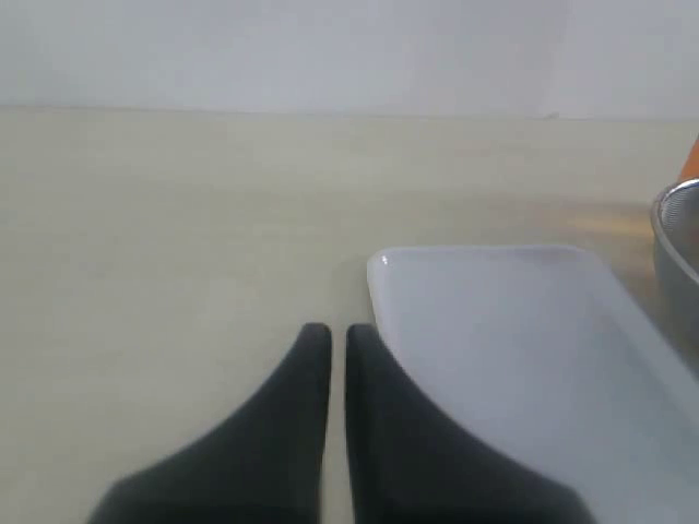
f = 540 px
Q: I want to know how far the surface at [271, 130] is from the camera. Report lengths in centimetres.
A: roughly 67.9 cm
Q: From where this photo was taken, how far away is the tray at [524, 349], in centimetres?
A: roughly 37.5 cm
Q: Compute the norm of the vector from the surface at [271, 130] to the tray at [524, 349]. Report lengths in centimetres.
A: roughly 43.1 cm
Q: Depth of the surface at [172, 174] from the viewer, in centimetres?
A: roughly 57.2 cm
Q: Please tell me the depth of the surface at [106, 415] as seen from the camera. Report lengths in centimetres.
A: roughly 31.9 cm
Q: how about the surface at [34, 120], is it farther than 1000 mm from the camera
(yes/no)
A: no
